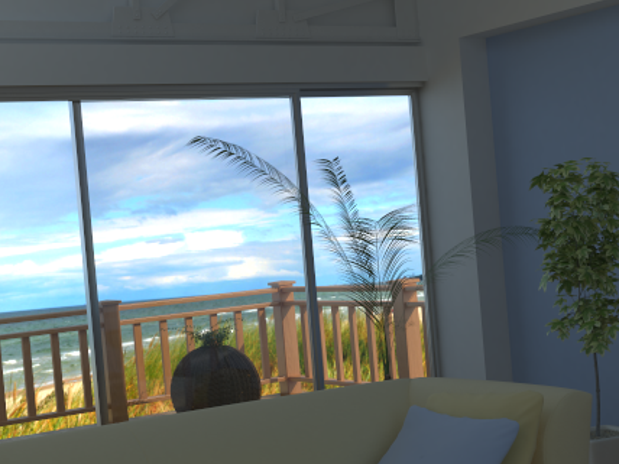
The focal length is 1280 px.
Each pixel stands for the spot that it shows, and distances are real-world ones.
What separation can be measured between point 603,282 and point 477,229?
6.86 ft

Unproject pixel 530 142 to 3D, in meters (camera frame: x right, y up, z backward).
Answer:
(1.22, 0.50, -7.14)

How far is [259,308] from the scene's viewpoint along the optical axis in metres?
6.91

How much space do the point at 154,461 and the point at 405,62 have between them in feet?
13.5

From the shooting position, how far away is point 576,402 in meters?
3.90

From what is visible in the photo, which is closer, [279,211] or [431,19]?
[279,211]

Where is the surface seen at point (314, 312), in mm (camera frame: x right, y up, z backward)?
(27, -448, -7080)

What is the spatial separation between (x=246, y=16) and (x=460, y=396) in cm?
344

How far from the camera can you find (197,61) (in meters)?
6.68

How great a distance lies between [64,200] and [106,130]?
1.39ft

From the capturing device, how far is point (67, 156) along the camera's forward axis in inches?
249

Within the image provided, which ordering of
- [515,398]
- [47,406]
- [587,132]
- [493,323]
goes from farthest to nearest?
[493,323], [587,132], [47,406], [515,398]

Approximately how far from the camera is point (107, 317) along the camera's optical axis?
21.1ft

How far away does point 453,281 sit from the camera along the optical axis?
7.46m

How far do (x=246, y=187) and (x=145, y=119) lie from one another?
68cm

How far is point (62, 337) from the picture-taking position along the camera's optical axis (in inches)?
247

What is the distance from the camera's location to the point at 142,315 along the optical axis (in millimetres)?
6525

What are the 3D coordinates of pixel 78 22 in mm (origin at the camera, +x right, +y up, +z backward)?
(-1144, 1039, -6374)

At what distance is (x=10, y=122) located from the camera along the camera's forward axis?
6.18 metres

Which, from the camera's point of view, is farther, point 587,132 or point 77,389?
point 587,132

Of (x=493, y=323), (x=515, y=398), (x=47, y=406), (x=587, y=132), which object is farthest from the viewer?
(x=493, y=323)

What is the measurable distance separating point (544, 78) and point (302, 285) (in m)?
1.73

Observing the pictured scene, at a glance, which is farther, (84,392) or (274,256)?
(274,256)
